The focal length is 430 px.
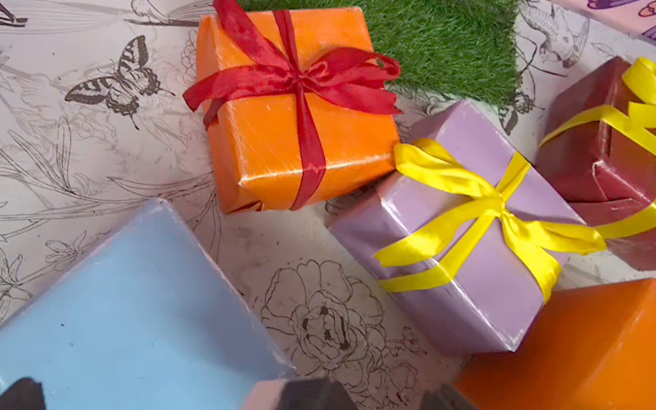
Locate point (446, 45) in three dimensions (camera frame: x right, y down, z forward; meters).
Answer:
(0.122, -0.162, 0.487)

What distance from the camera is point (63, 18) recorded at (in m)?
0.339

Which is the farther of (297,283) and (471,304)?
(297,283)

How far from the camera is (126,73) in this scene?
0.350 meters

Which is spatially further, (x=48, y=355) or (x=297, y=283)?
(x=297, y=283)

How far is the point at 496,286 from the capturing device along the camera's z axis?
0.340 m

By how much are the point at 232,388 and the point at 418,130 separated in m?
0.255

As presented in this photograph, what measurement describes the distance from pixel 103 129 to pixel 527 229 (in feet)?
1.091

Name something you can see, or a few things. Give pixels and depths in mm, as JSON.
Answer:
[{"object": "red bow", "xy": [298, 76], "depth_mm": 316}, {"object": "dark red box", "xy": [620, 184], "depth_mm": 425}, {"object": "pale blue box", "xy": [135, 351], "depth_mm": 234}, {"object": "yellow bow", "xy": [500, 210], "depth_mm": 348}, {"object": "orange box", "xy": [281, 158], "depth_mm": 299}, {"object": "lilac box", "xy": [459, 289], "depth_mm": 329}]

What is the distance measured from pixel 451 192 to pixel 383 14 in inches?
8.61

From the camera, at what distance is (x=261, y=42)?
1.008ft

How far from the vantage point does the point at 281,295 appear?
0.355 m

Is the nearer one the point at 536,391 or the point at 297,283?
the point at 536,391

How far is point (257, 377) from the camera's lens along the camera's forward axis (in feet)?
0.845

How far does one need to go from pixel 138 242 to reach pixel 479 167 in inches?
10.26

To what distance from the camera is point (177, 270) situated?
254mm

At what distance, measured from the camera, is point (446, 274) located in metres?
0.328

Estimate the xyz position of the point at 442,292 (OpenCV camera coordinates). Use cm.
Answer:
(7.6, 5.6, 33.7)
